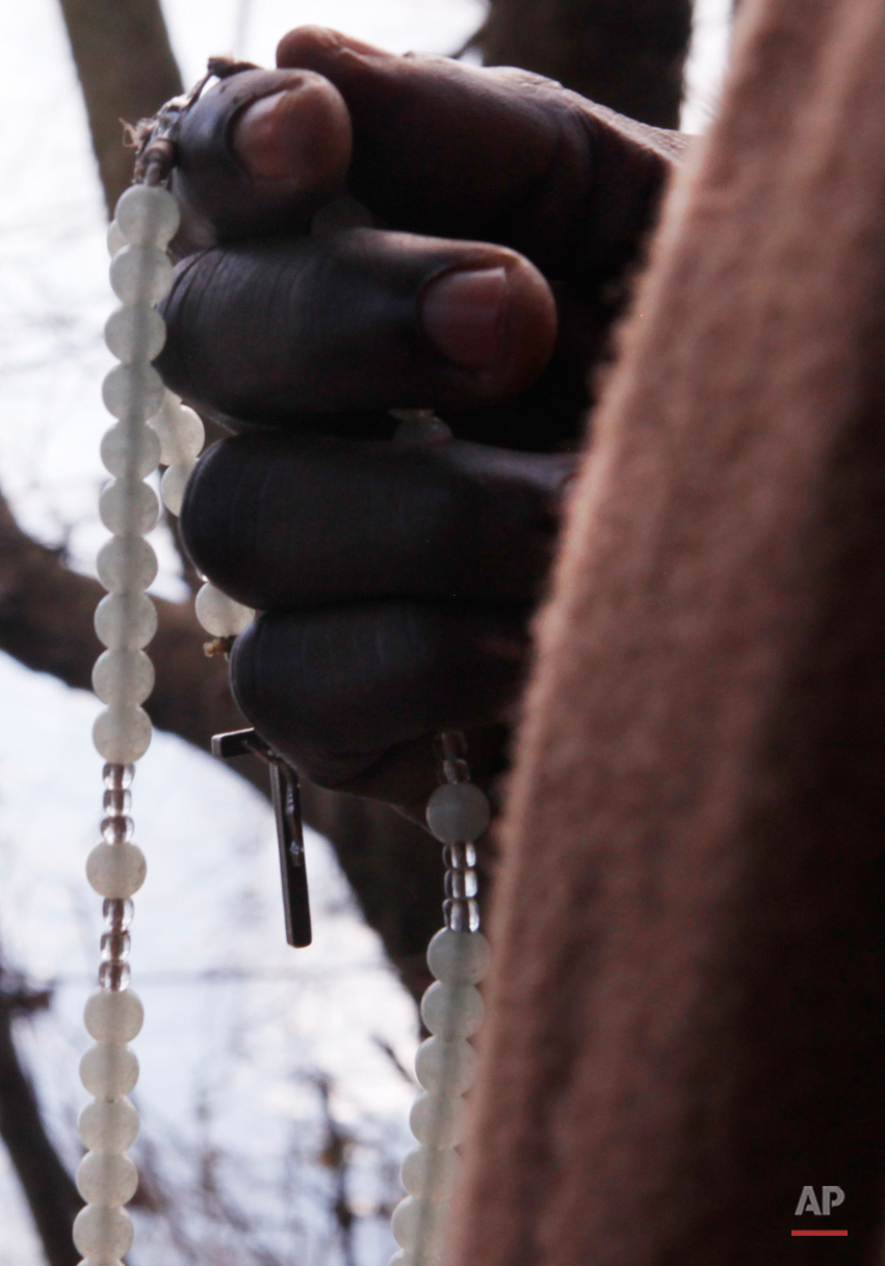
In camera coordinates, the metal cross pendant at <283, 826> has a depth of 8.6 in.
